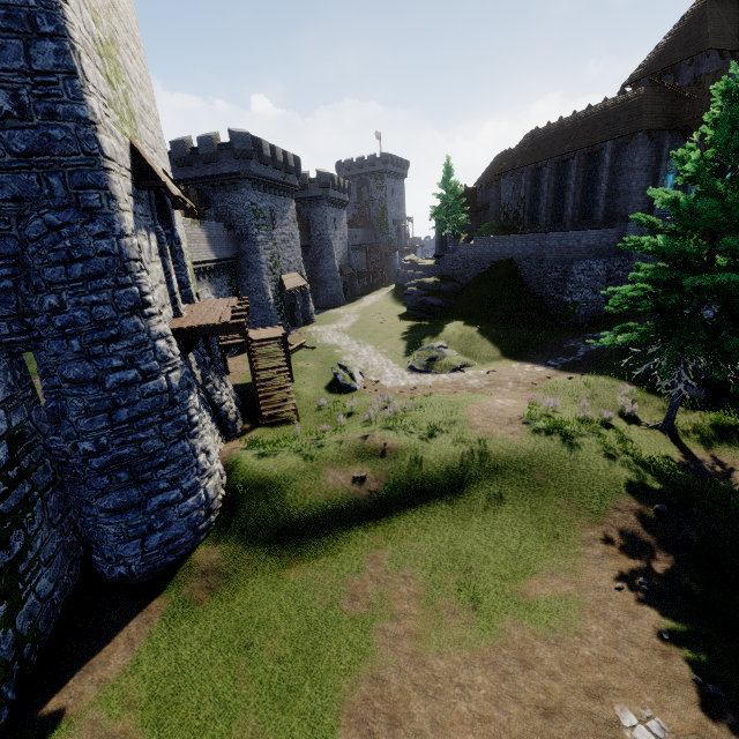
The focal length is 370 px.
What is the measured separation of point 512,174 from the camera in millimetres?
36125

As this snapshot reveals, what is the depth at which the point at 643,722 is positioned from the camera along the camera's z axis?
6219mm

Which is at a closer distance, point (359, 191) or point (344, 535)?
point (344, 535)

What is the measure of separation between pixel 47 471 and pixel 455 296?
3664 cm

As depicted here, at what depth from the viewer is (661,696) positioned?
6.53 meters

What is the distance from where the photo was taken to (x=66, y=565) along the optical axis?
9.18 metres

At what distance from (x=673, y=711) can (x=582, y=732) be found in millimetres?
1659

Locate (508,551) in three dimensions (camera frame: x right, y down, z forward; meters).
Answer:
(3.80, 4.97, 10.10)

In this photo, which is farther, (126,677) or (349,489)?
(349,489)

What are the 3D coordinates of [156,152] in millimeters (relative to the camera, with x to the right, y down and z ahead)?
(-7824, -7951, 13570)

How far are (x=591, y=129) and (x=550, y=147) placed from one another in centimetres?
409

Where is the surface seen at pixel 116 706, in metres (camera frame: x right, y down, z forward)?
(-4.81, 6.39, 7.01)

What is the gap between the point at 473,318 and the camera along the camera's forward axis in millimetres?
32656

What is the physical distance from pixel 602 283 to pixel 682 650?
2295 cm

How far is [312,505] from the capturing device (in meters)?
11.3

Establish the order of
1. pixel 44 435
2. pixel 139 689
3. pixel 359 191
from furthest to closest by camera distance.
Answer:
pixel 359 191 > pixel 44 435 > pixel 139 689

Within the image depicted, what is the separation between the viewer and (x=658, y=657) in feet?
23.4

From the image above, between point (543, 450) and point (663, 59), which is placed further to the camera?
point (663, 59)

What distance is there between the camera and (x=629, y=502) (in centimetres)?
1062

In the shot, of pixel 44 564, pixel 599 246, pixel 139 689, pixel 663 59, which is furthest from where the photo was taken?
pixel 663 59

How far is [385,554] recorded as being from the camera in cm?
1031

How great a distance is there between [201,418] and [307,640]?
6149 mm

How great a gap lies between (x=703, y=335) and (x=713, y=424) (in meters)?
4.47
